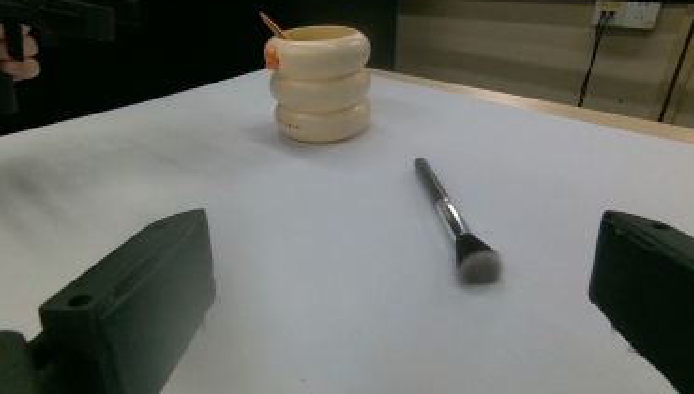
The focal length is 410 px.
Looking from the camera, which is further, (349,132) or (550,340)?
(349,132)

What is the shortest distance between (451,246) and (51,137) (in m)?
0.477

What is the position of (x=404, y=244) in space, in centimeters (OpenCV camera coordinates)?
(3.8, 3.2, 26.8)

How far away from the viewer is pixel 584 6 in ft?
4.111

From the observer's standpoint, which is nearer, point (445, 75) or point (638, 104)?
point (638, 104)

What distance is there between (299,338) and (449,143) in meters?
0.257

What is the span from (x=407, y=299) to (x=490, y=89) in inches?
60.37

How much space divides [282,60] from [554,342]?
0.310m

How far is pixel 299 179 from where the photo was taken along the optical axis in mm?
356

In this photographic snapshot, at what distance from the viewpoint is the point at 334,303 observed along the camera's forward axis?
0.750 ft

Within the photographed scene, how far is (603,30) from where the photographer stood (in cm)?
124.9

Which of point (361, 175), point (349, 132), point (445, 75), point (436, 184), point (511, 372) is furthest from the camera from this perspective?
point (445, 75)

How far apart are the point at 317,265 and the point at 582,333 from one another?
150 mm

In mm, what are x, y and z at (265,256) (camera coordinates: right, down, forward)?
(-53, 39, 269)

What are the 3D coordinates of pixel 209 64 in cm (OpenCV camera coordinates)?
(-31.5, -30.4, 94.7)

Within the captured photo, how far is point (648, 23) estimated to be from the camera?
115.5cm

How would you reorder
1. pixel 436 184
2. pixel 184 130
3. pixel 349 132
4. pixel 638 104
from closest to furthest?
1. pixel 436 184
2. pixel 349 132
3. pixel 184 130
4. pixel 638 104

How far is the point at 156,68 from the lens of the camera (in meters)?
0.867

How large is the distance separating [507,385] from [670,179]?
0.816ft

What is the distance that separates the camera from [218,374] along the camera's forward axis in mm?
195

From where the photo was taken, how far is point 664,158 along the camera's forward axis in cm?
33.8

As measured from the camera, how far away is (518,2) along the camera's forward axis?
1.382 metres
